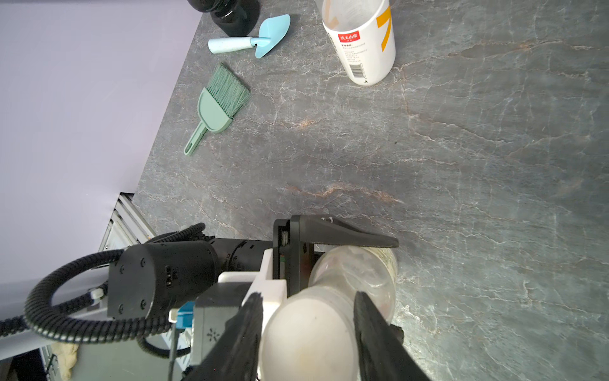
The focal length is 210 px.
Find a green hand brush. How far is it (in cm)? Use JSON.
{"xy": [225, 94], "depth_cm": 43.0}
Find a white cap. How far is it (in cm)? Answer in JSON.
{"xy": [307, 345], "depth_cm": 7.7}
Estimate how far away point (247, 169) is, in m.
0.387
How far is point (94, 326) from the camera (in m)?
0.120
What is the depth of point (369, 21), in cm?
20.6
